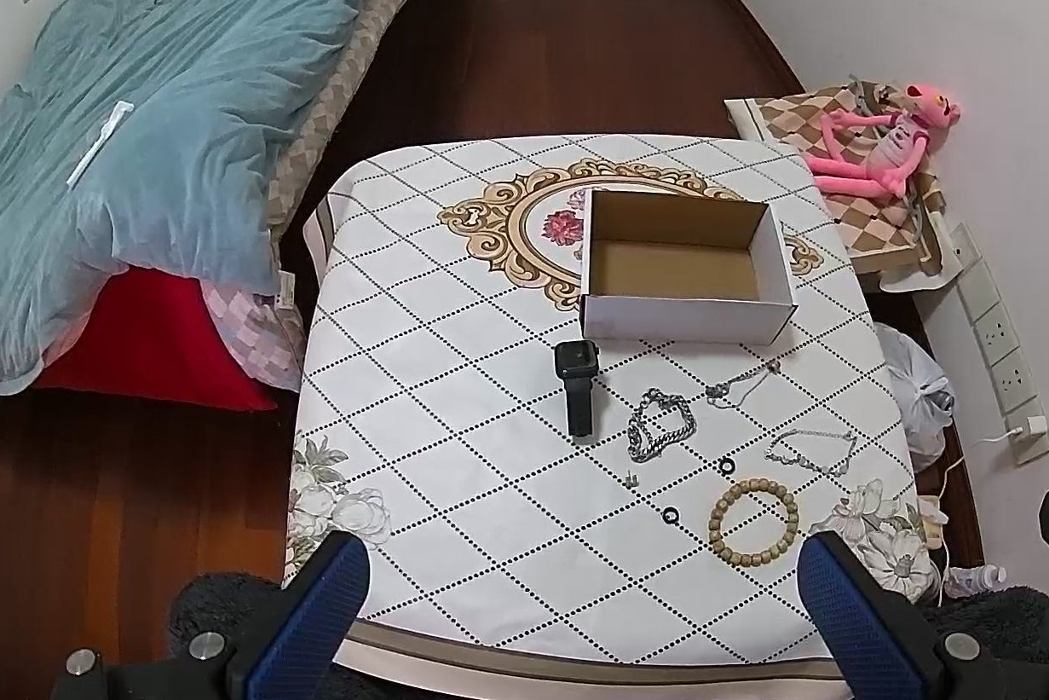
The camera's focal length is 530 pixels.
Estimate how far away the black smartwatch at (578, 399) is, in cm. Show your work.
Real size ≈ 7.5 cm
Edge pixels: (575, 341), (580, 437)
Size in the image = √((580 - 575)² + (437 - 341)²) = 96 px
Depth = focal length × real size / size in the image = 530 × 7.5 / 96 = 41.4 cm
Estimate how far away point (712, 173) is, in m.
0.564
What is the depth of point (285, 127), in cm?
54.6
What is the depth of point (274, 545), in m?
0.806
